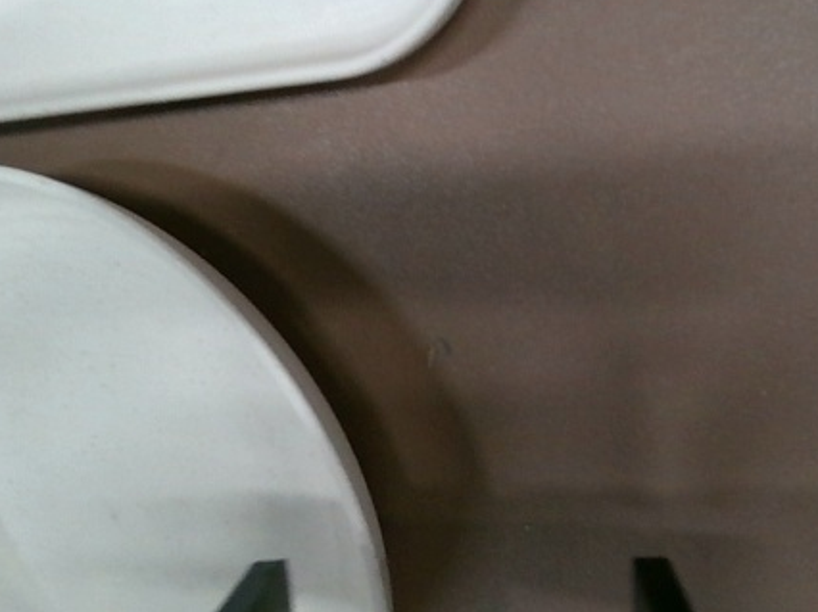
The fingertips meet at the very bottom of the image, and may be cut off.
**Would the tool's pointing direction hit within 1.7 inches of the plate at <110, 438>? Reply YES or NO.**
NO

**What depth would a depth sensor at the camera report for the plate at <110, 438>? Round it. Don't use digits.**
eight inches

